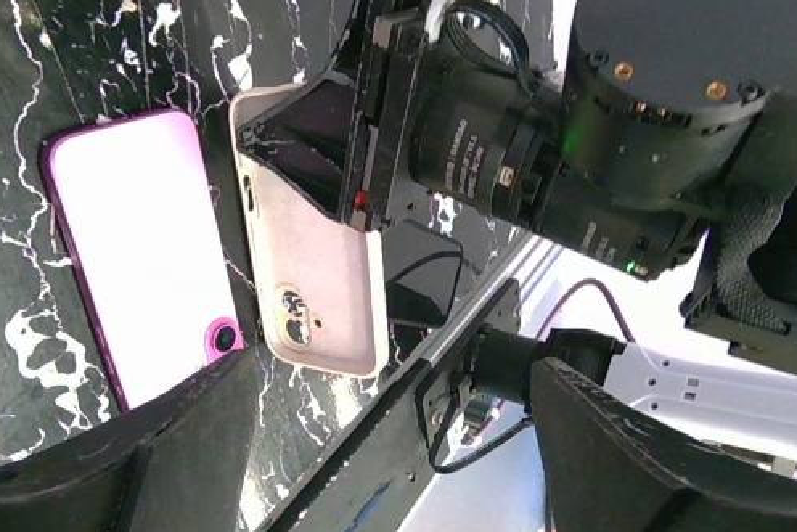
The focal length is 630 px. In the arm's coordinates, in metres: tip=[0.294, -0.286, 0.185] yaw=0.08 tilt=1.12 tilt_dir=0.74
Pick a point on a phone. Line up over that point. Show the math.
Phone: pixel (126, 182)
Spot straight below the gripper: (15, 265)
Gap right in the picture ≈ 0.045 m
Gap up in the picture ≈ 0.028 m
Picture right, in the arm's axes = (cos(yaw), sin(yaw)) = (cos(0.08), sin(0.08)) = (0.997, 0.080)
Picture up, in the arm's axes = (-sin(yaw), cos(yaw)) = (-0.080, 0.997)
Move = gap right * picture right + gap up * picture up = 0.045 * (0.997, 0.080) + 0.028 * (-0.080, 0.997) = (0.043, 0.032) m
Target = tip + move = (0.294, -0.286) + (0.043, 0.032) = (0.337, -0.254) m
Distance to move = sqrt(0.043^2 + 0.032^2) = 0.054 m
Lined up to begin with (within 0.02 m)? 0.054 >= 0.02, so no
